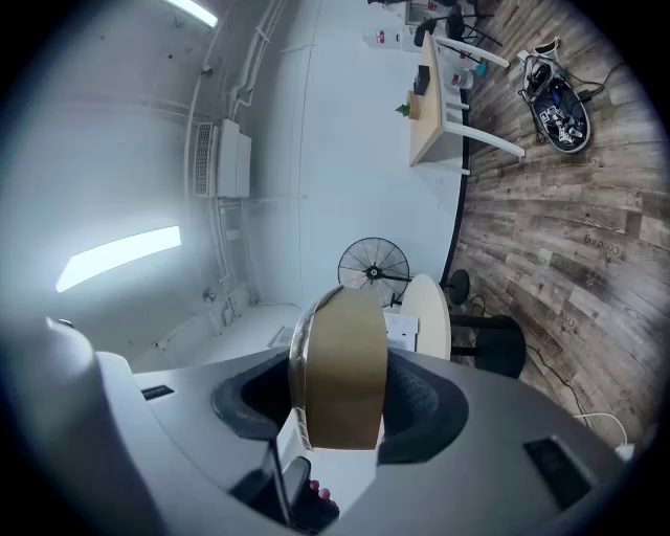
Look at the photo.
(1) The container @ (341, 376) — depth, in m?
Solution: 0.07 m
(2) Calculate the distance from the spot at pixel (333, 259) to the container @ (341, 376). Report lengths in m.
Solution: 2.18 m
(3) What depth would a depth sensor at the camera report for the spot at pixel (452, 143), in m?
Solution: 1.36 m
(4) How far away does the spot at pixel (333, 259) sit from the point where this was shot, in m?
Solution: 2.23 m
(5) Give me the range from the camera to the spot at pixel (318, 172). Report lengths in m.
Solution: 1.85 m
